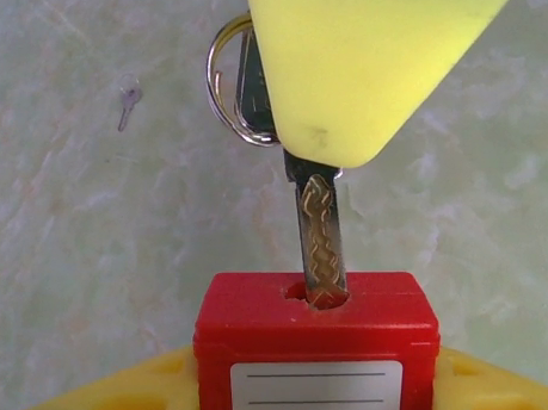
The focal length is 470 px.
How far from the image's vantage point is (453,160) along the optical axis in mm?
285

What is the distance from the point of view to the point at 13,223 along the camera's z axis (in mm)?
405

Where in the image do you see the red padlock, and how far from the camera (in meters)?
[315,322], 0.072 meters

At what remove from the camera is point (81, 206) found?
38.5 centimetres

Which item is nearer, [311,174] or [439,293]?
[311,174]

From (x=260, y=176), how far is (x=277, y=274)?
25.0 centimetres

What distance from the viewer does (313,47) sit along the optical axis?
0.198ft

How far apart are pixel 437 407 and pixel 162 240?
29.4 centimetres

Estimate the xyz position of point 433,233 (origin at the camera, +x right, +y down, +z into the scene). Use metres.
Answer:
(0.095, 0.017, 0.272)

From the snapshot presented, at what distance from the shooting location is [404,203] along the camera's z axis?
28.6 centimetres

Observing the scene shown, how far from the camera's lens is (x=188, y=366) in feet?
0.262

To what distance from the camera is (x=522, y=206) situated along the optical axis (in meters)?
0.258

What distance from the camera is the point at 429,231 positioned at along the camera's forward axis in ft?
0.895

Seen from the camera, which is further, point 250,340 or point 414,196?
point 414,196

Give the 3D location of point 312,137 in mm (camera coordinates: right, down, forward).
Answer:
(6, -11, 74)

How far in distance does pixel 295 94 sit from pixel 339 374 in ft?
0.141

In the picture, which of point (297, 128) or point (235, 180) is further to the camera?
point (235, 180)

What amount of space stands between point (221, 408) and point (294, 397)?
0.012 meters

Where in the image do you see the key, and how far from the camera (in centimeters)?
(322, 238), 7.8 centimeters
